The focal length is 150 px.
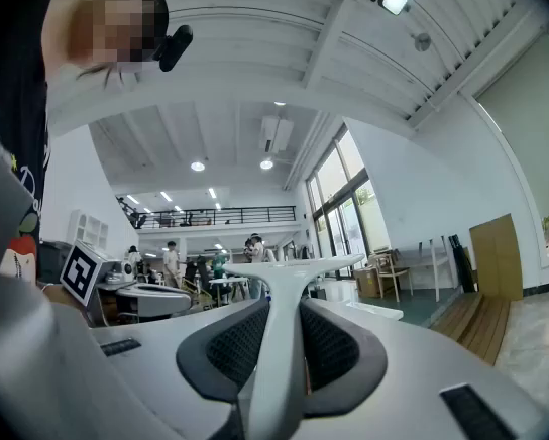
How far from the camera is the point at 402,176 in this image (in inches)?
80.06

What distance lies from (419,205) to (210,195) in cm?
733.3

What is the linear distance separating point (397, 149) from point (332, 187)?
2.695 meters

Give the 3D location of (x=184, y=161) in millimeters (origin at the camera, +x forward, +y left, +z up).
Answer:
(6281, 4196, 2652)

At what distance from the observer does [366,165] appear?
2831 mm

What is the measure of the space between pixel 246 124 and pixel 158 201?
524.8 centimetres

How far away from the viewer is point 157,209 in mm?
6190

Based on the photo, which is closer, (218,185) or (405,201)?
(405,201)

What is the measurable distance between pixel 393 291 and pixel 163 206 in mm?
8474

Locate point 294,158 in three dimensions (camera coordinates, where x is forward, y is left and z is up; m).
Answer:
(6.235, -0.825, 2.640)

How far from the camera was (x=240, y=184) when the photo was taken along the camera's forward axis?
671.7 centimetres

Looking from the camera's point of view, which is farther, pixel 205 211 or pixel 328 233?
pixel 205 211

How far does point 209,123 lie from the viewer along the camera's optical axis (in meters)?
4.583

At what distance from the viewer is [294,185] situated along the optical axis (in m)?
7.141

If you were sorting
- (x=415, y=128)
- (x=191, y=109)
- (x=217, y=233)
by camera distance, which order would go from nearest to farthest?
1. (x=415, y=128)
2. (x=191, y=109)
3. (x=217, y=233)

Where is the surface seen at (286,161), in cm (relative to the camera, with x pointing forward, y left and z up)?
(612.0, -46.7, 244.2)

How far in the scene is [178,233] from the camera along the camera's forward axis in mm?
5659

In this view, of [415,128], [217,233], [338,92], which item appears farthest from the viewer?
[217,233]

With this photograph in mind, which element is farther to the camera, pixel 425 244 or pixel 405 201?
pixel 405 201

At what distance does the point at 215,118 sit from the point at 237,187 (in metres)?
3.091

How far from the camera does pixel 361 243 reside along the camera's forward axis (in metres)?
3.555

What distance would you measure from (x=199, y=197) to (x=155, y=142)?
2.957 metres

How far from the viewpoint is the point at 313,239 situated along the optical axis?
5.752 metres
